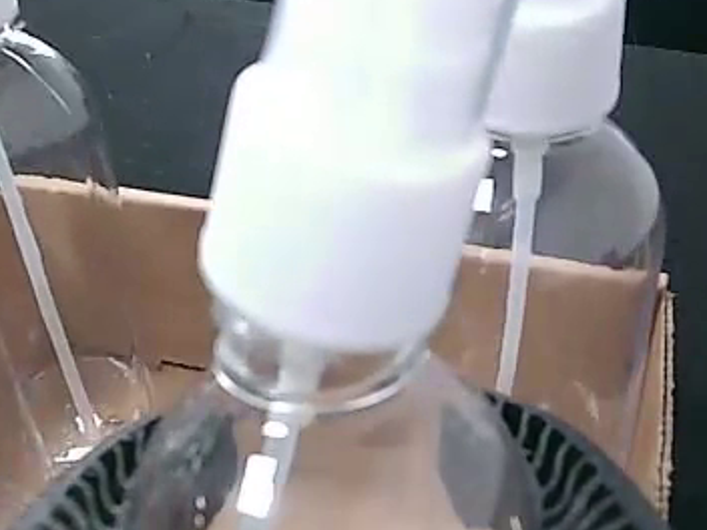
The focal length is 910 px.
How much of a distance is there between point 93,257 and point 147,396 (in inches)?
1.64

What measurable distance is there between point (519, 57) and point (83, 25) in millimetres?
303

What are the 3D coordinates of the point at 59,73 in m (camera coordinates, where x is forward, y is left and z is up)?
(0.162, 0.052, 0.034)

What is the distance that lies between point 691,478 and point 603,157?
10.2 cm

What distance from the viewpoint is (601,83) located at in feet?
0.38

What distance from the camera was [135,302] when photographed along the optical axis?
0.20m

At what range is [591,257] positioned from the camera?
12.9cm

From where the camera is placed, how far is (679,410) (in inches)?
8.29

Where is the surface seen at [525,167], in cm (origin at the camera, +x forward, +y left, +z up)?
(12.3, -2.3, 1.3)

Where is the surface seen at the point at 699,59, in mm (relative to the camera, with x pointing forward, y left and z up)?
(332, -128, 76)

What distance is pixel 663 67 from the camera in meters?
0.33

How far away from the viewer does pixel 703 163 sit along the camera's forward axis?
0.28 metres

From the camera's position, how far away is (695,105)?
30.8 cm

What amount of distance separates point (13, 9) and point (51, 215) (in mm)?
40

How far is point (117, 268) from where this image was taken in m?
0.19

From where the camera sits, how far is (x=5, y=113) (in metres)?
0.16

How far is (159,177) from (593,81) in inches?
7.74
